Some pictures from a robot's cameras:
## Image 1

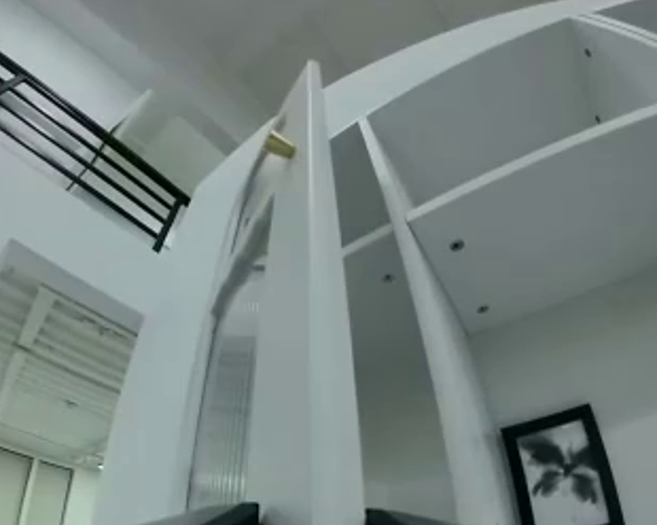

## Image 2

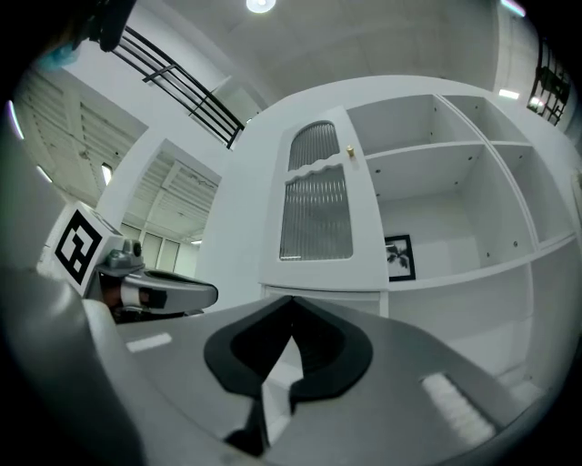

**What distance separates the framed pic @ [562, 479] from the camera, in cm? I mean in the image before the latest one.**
About 25.4 cm from the camera.

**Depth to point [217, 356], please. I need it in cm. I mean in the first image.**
Around 34.2 cm.

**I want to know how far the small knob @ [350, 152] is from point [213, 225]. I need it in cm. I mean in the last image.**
Looks like 124.8 cm.

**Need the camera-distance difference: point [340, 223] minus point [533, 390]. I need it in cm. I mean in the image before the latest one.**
Point [340, 223] sits 33.5 cm further back.

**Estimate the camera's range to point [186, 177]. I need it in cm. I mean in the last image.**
Looks like 170.6 cm.

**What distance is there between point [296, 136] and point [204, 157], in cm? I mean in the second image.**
The distance is about 132.5 cm.

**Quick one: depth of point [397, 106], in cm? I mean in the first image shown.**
About 53.3 cm.

